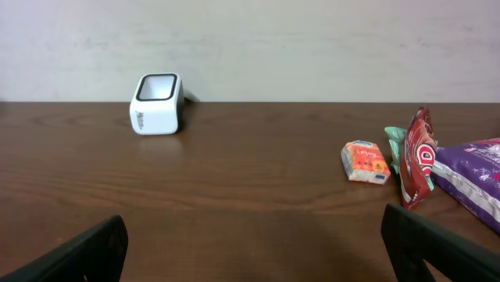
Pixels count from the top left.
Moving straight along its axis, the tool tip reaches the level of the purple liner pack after 193 mm.
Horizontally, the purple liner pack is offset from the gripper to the right.
